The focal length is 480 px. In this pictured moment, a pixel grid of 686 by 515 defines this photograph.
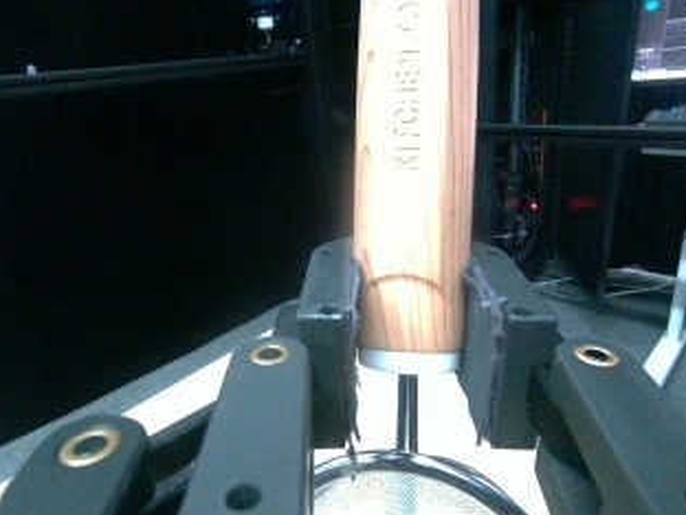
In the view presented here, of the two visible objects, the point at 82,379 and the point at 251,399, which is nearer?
the point at 251,399

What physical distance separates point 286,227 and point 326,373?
1575mm

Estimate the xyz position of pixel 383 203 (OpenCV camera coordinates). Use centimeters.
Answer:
(0.8, -1.1, 9.7)

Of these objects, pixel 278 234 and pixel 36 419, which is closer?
pixel 36 419

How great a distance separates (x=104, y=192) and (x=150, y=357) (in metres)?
0.50

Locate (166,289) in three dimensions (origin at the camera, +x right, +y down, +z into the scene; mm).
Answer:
(-507, 91, 1387)

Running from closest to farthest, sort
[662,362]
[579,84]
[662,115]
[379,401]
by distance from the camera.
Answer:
[379,401], [662,115], [662,362], [579,84]

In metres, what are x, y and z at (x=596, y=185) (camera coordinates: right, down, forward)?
(0.879, -0.248, 1.620)

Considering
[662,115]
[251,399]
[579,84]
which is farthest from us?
[579,84]

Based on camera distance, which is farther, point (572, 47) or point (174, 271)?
point (572, 47)

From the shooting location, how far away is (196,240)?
1.41 metres

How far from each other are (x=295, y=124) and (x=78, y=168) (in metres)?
0.67

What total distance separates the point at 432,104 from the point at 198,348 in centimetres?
159.2

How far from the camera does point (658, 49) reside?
1259mm

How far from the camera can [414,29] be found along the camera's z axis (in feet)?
0.30

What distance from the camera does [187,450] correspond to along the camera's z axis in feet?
0.22

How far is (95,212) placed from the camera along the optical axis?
3.923 feet

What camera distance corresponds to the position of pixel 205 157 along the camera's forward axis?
136.7 centimetres

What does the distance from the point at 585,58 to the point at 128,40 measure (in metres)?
1.37

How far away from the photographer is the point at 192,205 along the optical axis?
4.516 feet

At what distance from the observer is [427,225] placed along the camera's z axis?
0.312 feet

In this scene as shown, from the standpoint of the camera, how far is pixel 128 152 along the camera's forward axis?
1.22 m

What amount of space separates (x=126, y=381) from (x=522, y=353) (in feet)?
4.89
